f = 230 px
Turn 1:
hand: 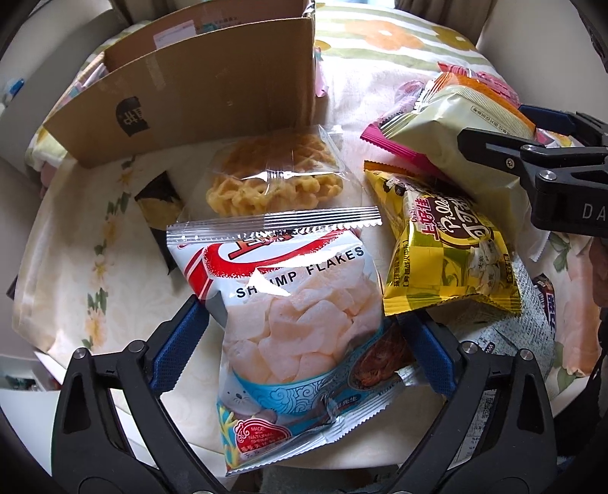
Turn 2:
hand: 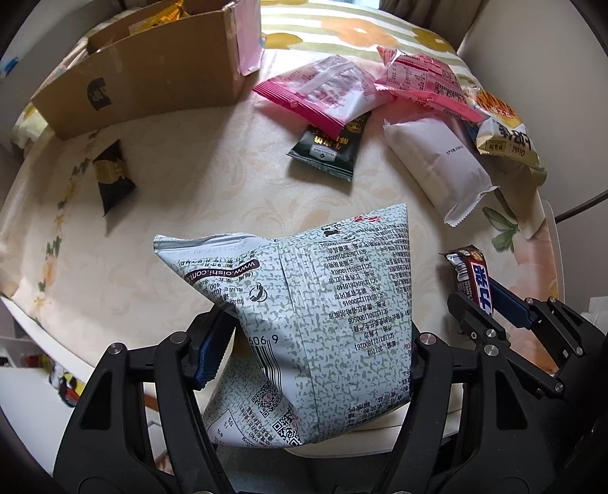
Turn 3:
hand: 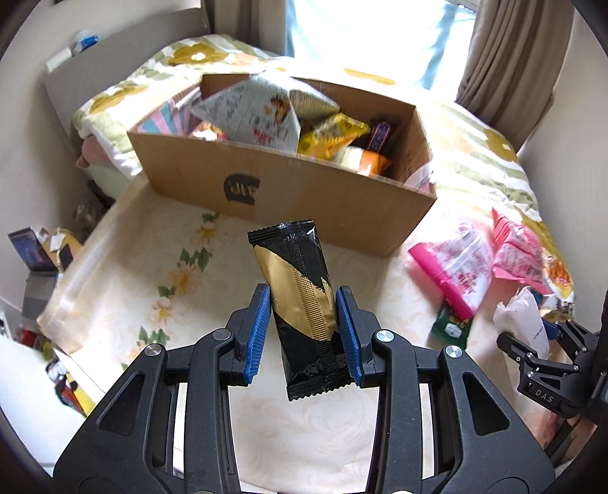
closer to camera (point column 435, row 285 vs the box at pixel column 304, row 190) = The box at pixel column 304, row 190.
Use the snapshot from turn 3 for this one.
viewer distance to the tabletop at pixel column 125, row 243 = 22.1 cm.
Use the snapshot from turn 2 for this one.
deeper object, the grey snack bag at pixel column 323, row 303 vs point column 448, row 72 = Point column 448, row 72.
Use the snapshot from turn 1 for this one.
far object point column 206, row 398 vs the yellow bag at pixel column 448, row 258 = Point column 206, row 398.
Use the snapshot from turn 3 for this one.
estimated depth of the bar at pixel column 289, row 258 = 11.5 cm.
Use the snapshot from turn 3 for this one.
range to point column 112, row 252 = 20.1 cm.
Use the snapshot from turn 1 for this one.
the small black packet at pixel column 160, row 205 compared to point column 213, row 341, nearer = Point column 213, row 341.
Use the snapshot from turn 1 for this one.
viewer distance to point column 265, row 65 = 12.3 cm.
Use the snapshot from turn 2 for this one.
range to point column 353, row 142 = 17.3 cm.
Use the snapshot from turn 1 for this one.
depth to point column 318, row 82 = 16.9 cm.
